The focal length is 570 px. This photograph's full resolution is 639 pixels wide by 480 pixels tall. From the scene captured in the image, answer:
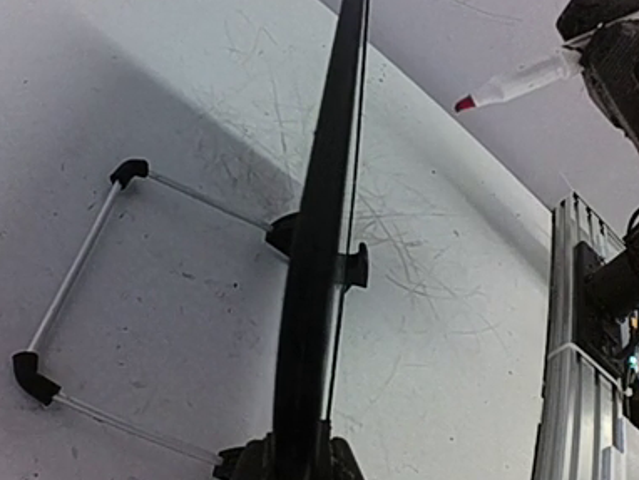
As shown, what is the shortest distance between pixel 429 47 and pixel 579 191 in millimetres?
279

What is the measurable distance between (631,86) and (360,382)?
247 mm

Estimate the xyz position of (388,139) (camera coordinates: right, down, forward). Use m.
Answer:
(0.070, -0.100, 0.561)

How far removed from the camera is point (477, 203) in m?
0.596

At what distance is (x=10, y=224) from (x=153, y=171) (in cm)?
10.6

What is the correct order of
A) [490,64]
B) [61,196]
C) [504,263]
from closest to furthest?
1. [61,196]
2. [504,263]
3. [490,64]

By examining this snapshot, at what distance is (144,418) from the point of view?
0.824 feet

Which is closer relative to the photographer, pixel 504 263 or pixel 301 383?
pixel 301 383

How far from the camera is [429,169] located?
57.5 centimetres

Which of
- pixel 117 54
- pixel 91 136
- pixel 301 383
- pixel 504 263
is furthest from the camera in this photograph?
pixel 504 263

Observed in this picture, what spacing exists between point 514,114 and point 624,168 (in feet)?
0.549

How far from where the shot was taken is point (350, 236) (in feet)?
1.409

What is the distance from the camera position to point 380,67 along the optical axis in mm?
664

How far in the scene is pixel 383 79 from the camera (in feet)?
2.134

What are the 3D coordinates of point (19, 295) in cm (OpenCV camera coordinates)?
(-14.2, 3.0, 24.6)

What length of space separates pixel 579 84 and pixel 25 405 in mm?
671

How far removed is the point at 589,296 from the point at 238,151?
16.19 inches

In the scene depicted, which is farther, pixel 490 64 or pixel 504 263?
pixel 490 64

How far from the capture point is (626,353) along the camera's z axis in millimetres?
543

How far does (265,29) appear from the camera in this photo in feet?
1.816

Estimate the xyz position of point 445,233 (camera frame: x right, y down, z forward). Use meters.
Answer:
(0.116, -0.005, 0.516)

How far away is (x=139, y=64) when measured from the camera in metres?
0.401
